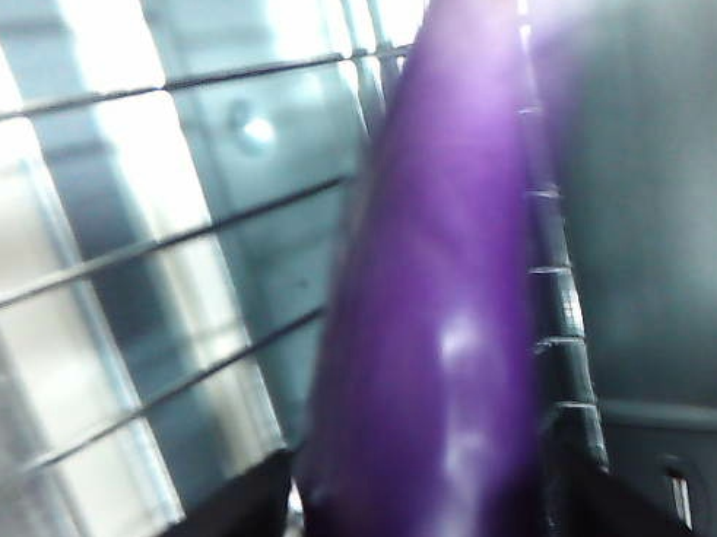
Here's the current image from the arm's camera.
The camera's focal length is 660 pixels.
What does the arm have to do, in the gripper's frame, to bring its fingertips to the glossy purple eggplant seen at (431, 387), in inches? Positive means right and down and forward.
(0.0, -1.1, -0.9)
